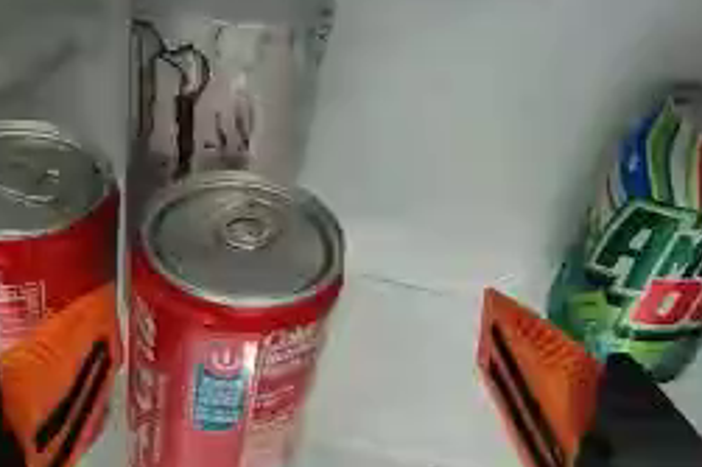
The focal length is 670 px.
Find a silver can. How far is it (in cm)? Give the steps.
Pixel: (222, 88)
Edge pixels: (130, 60), (323, 60)
Size in the image = 323 - 130 = 193 px
True size ≈ 6.2 cm
Depth = focal length · true size / size in the image = 670 · 6.2 / 193 = 21.5 cm
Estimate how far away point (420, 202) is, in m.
0.324
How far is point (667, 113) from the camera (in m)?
0.254
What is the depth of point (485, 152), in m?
0.307
